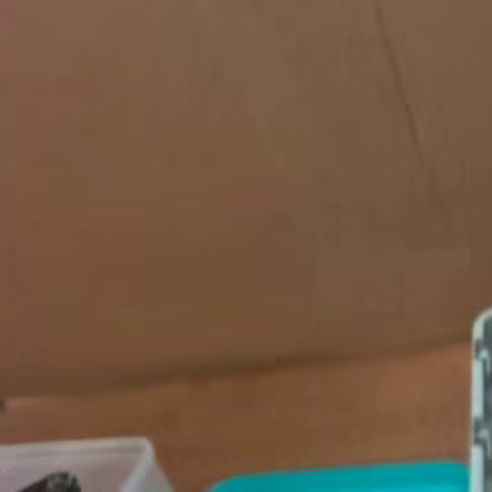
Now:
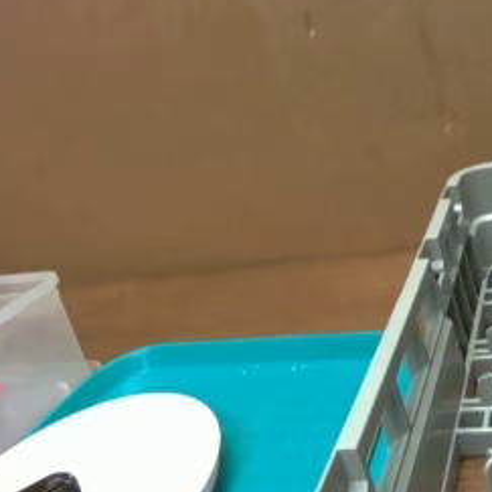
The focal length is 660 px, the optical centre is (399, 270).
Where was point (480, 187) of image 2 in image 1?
out of view
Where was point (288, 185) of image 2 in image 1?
[318, 303]
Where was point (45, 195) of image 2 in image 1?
[88, 318]
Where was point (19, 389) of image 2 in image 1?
out of view
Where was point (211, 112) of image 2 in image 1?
[242, 250]
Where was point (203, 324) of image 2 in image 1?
[265, 441]
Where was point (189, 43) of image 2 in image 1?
[217, 198]
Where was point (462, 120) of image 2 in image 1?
[471, 249]
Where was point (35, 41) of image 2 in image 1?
[68, 200]
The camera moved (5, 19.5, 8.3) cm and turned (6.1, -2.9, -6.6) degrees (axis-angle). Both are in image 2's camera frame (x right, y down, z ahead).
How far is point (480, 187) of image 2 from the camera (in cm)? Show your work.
In image 1: out of view, so can't triangulate
Estimated depth: about 51.3 cm
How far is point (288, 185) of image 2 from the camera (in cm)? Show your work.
In image 1: (318, 303)
Lens distortion: small
Corrected for the turn = (318, 303) rotated by (-6.1, 2.9, 6.6) degrees = (344, 366)
Parallax in y = 366 - 185 = 181 px
Pixels from centre = 366 - 270 = 96 px
Depth = (focal length * move down - pixels from centre * move ahead) / parallax = (660 * 19.5 - 96 * 8.3) / 181 = (12870 - 796.8) / 181 = 12073.2 / 181 = 66.7 cm
